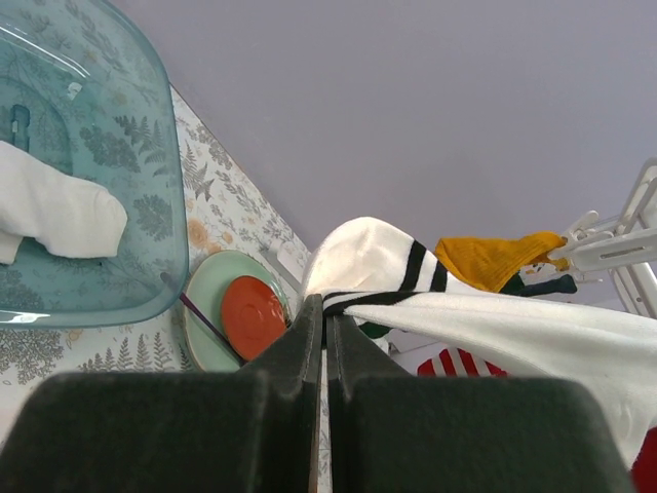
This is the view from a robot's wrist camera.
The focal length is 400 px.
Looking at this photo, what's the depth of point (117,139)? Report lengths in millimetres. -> 483
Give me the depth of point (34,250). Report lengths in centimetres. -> 36.1
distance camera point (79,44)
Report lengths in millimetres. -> 485
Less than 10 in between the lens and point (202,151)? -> No.
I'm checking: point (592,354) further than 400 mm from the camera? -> No.
